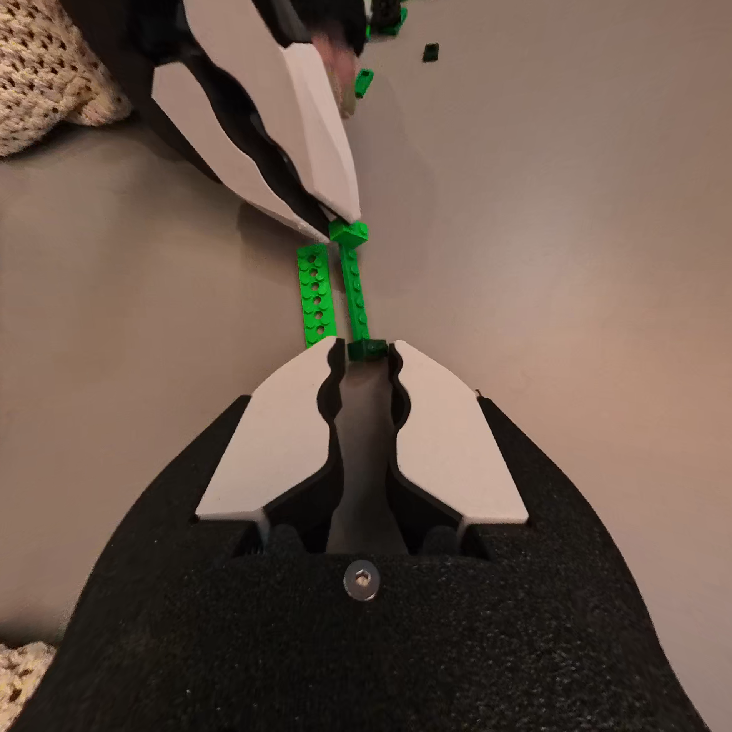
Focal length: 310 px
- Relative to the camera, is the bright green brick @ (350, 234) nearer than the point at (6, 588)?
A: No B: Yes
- B: Yes
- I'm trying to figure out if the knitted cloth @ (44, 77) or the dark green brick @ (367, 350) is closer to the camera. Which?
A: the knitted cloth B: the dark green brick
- B: the dark green brick
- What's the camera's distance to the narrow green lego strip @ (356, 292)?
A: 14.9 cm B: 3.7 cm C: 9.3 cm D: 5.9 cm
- A: 14.9 cm
